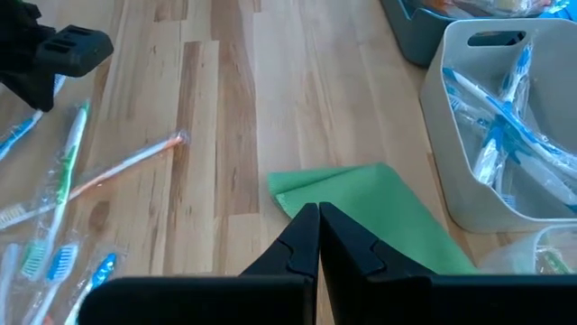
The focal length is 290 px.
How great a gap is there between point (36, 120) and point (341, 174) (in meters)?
0.333

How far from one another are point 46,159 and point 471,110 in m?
0.438

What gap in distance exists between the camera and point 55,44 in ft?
0.825

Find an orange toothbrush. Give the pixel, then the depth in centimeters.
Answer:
(125, 164), 29.1 centimeters

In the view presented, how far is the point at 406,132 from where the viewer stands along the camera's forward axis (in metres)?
0.319

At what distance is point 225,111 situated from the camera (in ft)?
1.067

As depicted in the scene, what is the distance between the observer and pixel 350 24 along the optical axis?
1.267ft

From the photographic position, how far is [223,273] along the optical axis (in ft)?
0.836

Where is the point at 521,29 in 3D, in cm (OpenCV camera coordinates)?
(22.6, -13.2, 28.6)

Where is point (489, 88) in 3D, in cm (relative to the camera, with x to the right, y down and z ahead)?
(22.3, -8.5, 32.9)

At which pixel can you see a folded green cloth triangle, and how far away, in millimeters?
(379, 212), 264 millimeters

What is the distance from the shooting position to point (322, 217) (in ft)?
0.294

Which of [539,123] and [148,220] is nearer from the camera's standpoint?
[148,220]

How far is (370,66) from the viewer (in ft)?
1.172

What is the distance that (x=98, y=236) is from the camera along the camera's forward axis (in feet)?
0.871

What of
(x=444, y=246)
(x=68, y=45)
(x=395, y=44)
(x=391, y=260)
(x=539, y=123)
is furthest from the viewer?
(x=395, y=44)

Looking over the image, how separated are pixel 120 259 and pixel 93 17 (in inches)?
12.86

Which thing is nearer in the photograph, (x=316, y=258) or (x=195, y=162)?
(x=316, y=258)

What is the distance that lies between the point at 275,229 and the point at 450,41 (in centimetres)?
25.3
